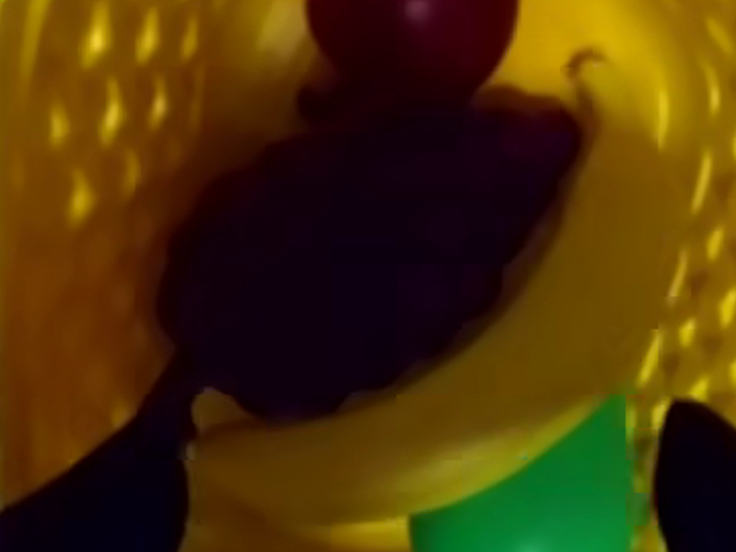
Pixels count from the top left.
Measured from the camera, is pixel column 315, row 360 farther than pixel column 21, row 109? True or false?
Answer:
True
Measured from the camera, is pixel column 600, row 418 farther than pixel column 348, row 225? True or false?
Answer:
True
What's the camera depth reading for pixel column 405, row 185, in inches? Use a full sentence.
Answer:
Pixel column 405, row 185 appears at a camera distance of 6.6 inches.
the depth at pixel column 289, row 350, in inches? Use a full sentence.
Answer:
Looking through the camera, pixel column 289, row 350 is about 6.9 inches away.
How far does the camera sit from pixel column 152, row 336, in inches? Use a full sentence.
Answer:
Seen from the camera, pixel column 152, row 336 lies at a depth of 7.2 inches.
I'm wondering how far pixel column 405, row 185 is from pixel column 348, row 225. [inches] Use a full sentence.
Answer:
As the crow flies, pixel column 348, row 225 to pixel column 405, row 185 is 0.6 inches.
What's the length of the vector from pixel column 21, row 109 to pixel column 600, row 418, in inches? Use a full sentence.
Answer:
Pixel column 21, row 109 and pixel column 600, row 418 sit about 6.2 inches from each other.
